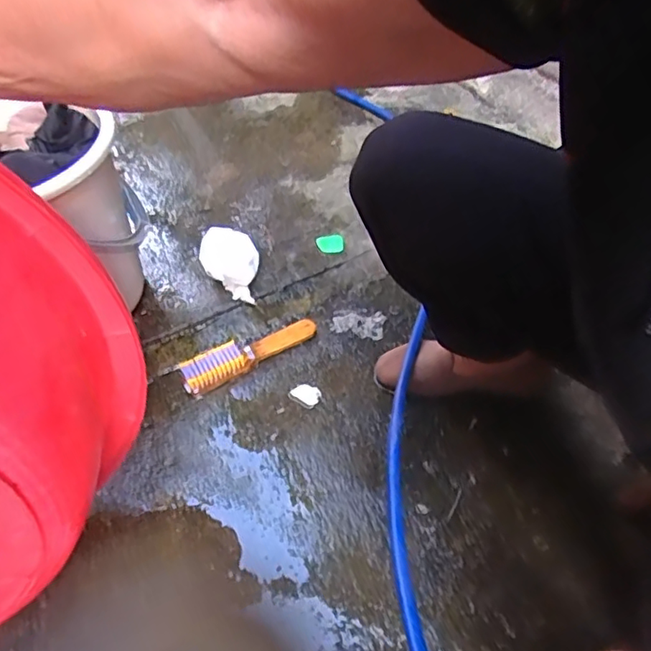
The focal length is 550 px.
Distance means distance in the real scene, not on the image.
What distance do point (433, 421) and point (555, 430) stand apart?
168mm

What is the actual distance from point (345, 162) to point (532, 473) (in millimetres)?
731

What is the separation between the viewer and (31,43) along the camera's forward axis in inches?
11.01

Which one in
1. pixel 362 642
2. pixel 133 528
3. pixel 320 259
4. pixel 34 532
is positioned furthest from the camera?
pixel 320 259

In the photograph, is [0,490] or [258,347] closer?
[0,490]

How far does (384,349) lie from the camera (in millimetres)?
885

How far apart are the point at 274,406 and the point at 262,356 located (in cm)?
8.9

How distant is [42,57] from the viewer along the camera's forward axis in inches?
11.12

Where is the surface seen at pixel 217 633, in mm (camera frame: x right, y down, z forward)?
(-127, 360, 637)

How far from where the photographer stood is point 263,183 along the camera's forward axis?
1147mm

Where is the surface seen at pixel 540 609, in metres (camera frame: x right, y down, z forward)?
(0.251, 0.330, 0.638)

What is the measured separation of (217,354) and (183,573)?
0.311 metres

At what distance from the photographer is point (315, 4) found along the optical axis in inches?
9.50

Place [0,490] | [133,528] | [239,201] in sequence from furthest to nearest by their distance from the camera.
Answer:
[239,201], [133,528], [0,490]

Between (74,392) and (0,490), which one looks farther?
(74,392)

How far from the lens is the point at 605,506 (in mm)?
698

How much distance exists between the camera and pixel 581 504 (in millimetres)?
705

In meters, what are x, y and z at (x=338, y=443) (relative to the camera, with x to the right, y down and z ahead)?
(0.018, 0.167, 0.784)

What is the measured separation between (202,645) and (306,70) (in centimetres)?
62.4

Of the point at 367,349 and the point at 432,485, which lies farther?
the point at 367,349

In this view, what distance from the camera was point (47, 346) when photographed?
43.6 cm

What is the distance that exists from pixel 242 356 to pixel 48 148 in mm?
385

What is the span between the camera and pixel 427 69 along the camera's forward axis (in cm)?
27.9
